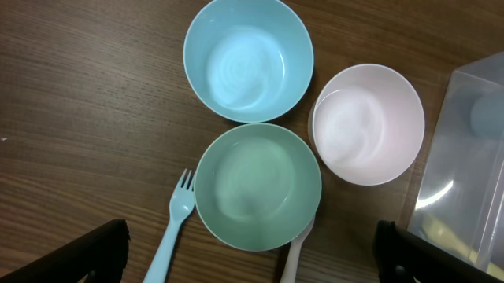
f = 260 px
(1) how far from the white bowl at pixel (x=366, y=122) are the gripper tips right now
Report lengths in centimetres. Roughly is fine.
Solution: My estimate: 25 cm.
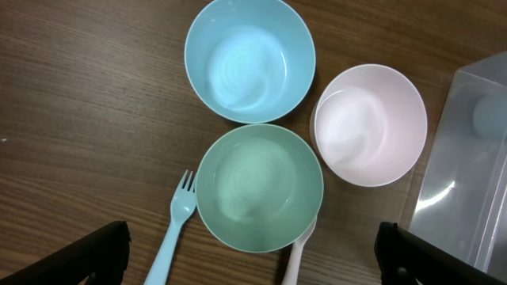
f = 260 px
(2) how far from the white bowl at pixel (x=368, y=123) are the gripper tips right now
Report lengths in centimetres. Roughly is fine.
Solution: My estimate: 25 cm.
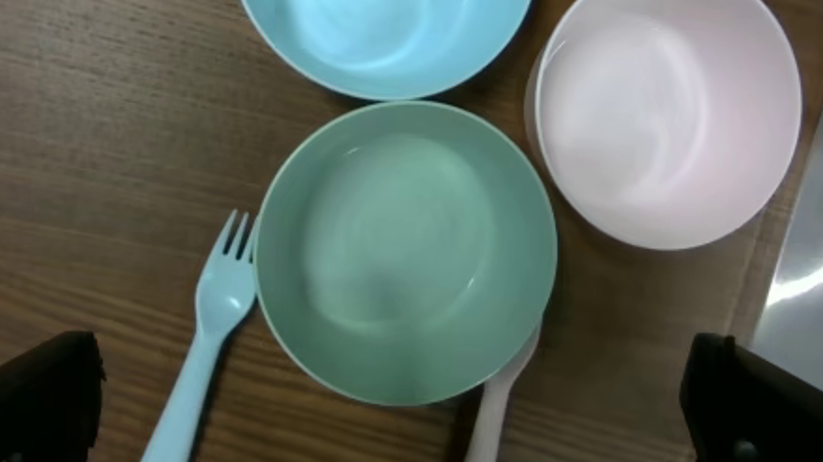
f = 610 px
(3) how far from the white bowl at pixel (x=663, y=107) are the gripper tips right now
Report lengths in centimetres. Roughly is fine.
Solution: My estimate: 25 cm.
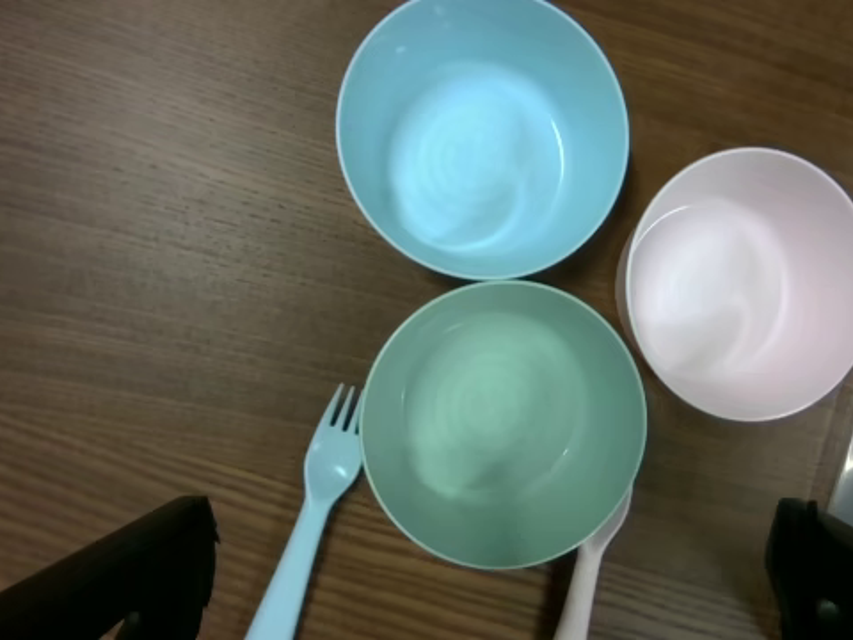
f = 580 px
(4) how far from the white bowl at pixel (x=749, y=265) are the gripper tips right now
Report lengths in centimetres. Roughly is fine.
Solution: My estimate: 25 cm.
